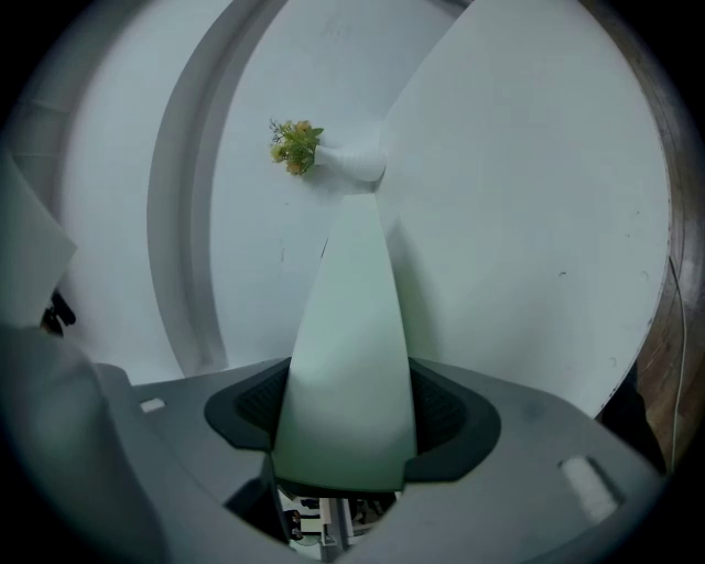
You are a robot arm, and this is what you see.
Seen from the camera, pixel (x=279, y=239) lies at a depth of 543 millimetres.
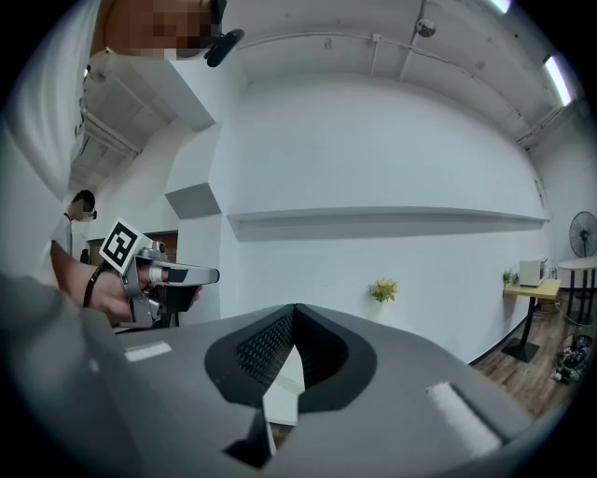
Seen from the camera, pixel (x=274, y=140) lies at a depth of 863 millimetres.
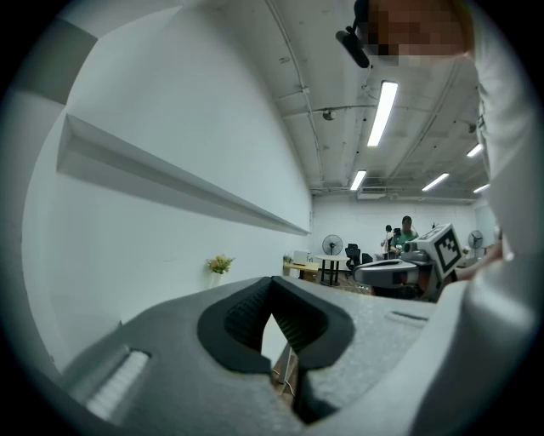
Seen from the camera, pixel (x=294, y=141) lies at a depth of 2470 millimetres.
